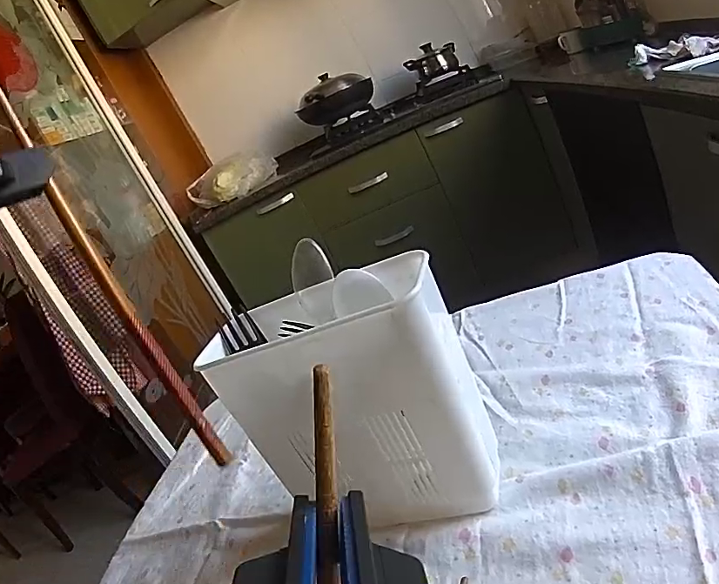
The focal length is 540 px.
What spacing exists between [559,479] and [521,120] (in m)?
1.702

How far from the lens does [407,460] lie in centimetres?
30.0

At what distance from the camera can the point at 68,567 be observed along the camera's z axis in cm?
169.8

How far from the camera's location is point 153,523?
46.2cm

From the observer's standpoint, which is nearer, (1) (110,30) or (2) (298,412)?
(2) (298,412)

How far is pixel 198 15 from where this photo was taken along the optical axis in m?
2.133

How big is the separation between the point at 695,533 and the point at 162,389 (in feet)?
4.461

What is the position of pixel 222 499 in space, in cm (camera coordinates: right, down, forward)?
(-12.4, 18.6, 45.0)

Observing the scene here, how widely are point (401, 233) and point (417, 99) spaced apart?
537mm

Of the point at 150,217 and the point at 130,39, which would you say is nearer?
the point at 150,217

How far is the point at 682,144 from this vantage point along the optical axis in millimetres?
793

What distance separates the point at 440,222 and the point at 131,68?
145.7cm

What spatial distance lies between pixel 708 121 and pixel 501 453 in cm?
67.0

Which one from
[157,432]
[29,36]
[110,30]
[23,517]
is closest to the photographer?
[157,432]

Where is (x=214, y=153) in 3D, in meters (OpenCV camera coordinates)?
(-0.653, -0.658, 2.376)

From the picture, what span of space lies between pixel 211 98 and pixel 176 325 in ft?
3.977

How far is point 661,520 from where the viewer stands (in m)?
0.243

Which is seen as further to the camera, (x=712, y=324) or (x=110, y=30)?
(x=110, y=30)

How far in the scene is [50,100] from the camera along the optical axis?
1404mm

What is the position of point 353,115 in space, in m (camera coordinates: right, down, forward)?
(-0.014, -0.698, 2.034)

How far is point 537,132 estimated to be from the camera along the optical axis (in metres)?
1.774

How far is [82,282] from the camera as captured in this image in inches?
50.39

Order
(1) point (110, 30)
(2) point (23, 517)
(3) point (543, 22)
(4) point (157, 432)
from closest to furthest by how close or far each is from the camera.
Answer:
(4) point (157, 432) → (1) point (110, 30) → (3) point (543, 22) → (2) point (23, 517)
